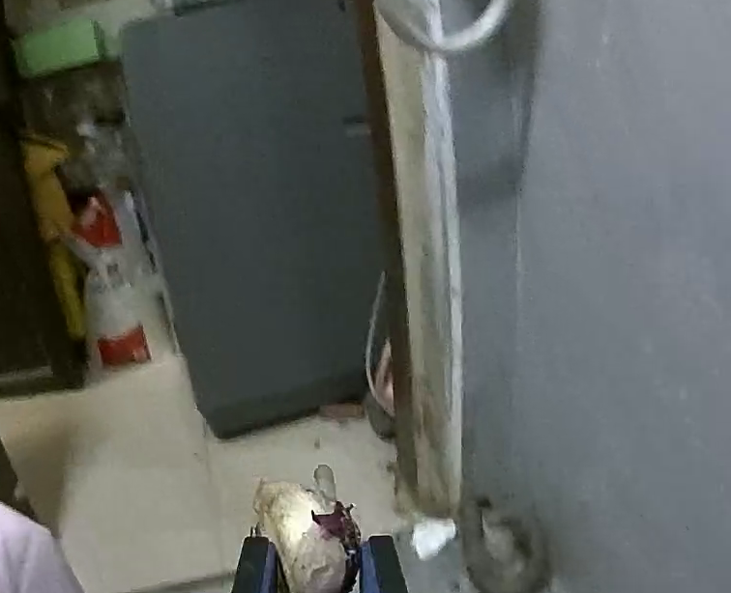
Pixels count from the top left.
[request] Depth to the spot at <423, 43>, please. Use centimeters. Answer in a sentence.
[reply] Seen from the camera, the spot at <423, 43> lies at a depth of 56.7 centimeters.
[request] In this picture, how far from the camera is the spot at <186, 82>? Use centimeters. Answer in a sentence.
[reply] The range from the camera to the spot at <186, 82> is 93.3 centimeters.
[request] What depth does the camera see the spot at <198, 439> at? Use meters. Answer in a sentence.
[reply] The spot at <198, 439> is at a depth of 1.211 meters.
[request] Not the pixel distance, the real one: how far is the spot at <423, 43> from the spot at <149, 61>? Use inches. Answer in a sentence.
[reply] The vector from the spot at <423, 43> to the spot at <149, 61> has a length of 21.5 inches.
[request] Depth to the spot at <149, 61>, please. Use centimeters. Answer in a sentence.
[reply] The camera sees the spot at <149, 61> at a depth of 89.8 centimeters.
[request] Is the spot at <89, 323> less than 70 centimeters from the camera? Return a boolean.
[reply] false
